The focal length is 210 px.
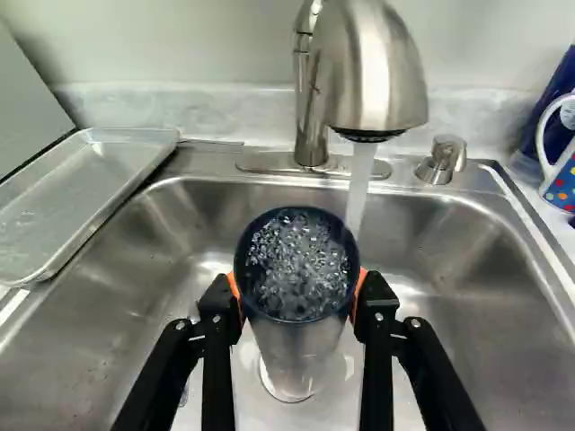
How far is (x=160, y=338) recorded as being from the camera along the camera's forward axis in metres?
0.113

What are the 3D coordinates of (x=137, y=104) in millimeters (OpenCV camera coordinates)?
(-302, -228, 403)

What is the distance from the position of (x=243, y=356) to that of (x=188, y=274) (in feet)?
0.631

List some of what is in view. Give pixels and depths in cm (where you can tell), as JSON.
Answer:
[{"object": "sink", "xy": [476, 268], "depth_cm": 30.1}, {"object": "cup", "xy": [298, 346]}]

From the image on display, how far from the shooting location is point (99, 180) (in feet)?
1.177

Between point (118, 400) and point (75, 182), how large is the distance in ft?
1.169

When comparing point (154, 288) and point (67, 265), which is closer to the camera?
point (67, 265)

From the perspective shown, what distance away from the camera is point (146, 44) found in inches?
13.77

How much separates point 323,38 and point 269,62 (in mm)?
295

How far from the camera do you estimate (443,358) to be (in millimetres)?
99

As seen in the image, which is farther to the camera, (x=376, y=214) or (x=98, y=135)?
(x=98, y=135)

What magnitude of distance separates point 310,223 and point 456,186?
295 mm

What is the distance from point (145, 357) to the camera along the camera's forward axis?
347mm

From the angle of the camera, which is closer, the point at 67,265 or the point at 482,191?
the point at 67,265

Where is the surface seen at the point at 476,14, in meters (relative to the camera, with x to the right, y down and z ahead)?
(0.241, -0.280, 0.269)

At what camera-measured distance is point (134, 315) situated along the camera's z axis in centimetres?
33.6

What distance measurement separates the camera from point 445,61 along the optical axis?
1.027 ft

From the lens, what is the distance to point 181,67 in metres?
0.370
